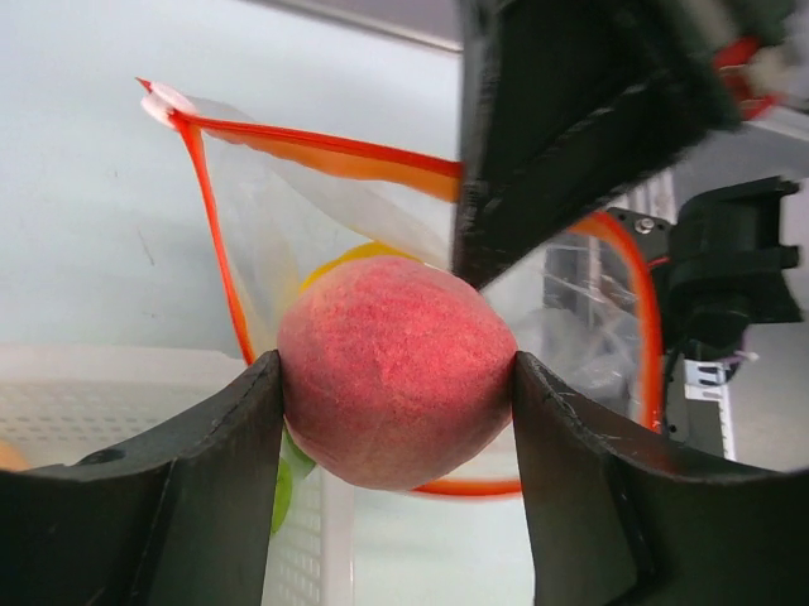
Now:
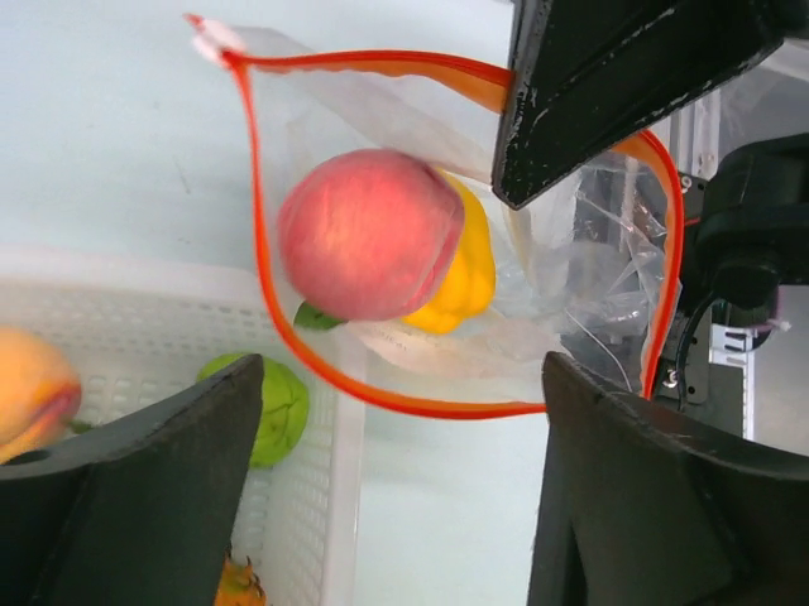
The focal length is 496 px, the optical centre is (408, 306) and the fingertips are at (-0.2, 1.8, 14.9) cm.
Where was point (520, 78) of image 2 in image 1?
[469, 172]
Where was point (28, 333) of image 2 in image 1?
out of view
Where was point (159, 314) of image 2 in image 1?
[128, 401]
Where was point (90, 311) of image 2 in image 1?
[50, 401]
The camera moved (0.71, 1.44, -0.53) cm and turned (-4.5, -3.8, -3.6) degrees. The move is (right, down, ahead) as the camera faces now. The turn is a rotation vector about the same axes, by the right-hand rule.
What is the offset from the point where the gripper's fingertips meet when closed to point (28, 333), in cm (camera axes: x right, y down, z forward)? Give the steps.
Same point in image 1: out of view, so can't triangulate
Estimated depth ≈ 26.3 cm
Right of the camera ≈ -20.5 cm
Down from the camera ≈ 1.5 cm
From the fingertips = (right, down, depth) - fingertips = (-20.5, 1.5, 26.3) - (-0.2, 1.8, 14.9) = (-20.3, -0.3, 11.4) cm
Between the fingers? no
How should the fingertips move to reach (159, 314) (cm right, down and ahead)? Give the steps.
Same point in image 1: (128, 401)
Lens distortion: small
Without the rotation = (128, 401) rotated by (4.5, 3.8, 3.6) degrees = (169, 343)
Shift in y = 343 - 314 = 29 px
Pixels from centre = 343 - 306 = 37 px
Depth = (focal length · move down - pixels from centre · move ahead) / shift = (496 · 1.44 - 37 · (-0.53)) / 29 = (714.24 - (-19.61)) / 29 = 733.85 / 29 = 25.3 cm
Right of the camera = (x - centre x) · depth / focal length = (159 - 408) · 25.3 / 496 = -12.7 cm
Down from the camera = (y - centre y) · depth / focal length = (314 - 306) · 25.3 / 496 = 0.4 cm
From the fingertips = (right, down, depth) - fingertips = (-12.7, 0.4, 25.3) - (-0.2, 1.8, 14.9) = (-12.5, -1.4, 10.4) cm
Between the fingers? no
